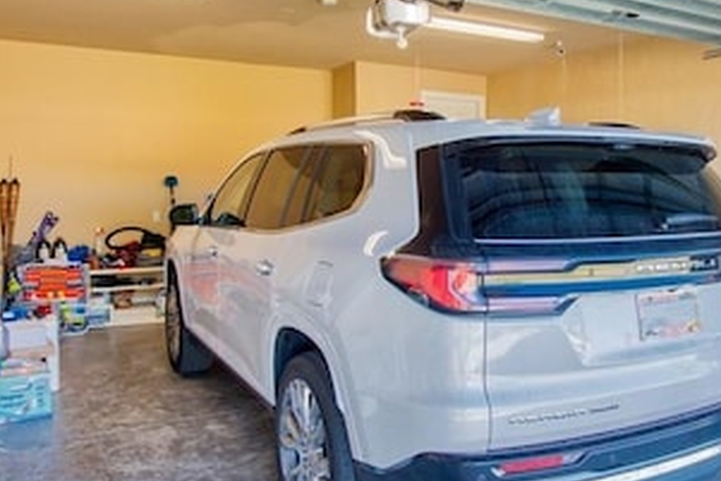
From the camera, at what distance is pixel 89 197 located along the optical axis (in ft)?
26.2

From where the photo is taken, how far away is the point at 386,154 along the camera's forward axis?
2371 mm

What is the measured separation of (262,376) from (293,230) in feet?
2.35

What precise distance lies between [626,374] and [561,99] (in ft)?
19.1

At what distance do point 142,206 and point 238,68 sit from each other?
1.97m

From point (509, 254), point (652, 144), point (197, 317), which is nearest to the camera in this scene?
point (509, 254)

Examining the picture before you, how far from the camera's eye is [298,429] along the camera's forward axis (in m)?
2.69

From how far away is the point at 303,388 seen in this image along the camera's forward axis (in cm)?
262

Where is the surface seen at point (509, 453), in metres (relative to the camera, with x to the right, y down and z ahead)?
(0.42, 0.58, 1.85)

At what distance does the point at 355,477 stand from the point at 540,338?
82cm

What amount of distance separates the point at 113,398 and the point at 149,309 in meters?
2.69

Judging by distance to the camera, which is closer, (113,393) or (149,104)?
(113,393)

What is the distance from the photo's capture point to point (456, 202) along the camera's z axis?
2.00 m

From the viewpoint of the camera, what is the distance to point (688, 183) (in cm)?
229

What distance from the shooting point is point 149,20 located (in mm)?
6235

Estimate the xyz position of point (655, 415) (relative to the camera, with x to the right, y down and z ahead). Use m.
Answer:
(0.91, 0.53, 2.00)

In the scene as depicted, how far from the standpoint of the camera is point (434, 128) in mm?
2214

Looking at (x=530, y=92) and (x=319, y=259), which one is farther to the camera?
(x=530, y=92)

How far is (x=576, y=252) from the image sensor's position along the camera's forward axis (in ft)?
6.33

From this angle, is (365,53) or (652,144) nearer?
(652,144)

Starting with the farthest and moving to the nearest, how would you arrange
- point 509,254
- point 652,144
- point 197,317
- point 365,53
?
point 365,53, point 197,317, point 652,144, point 509,254

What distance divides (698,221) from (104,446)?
3.19 meters

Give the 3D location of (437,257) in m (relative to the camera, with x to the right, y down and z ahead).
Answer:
(0.23, 0.05, 1.92)
